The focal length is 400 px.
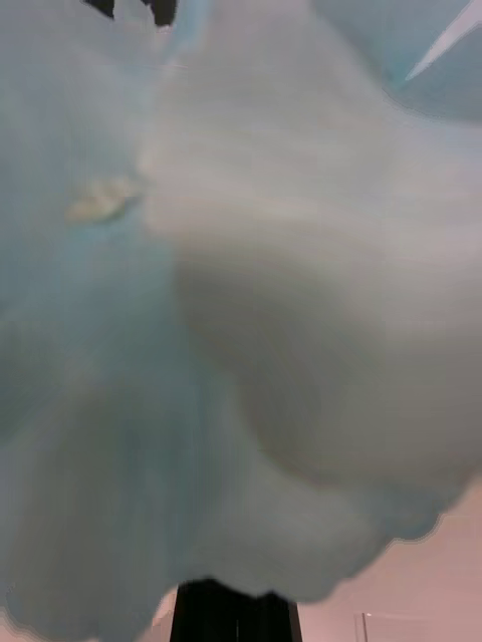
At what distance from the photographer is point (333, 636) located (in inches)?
7.83

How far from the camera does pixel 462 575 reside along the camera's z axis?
0.190 metres

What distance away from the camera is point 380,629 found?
0.637ft

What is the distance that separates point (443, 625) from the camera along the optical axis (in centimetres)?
18.8

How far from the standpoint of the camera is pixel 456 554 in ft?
0.631

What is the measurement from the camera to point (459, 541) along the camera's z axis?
0.193 meters

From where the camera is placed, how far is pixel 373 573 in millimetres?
200

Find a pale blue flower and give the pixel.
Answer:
(202,301)
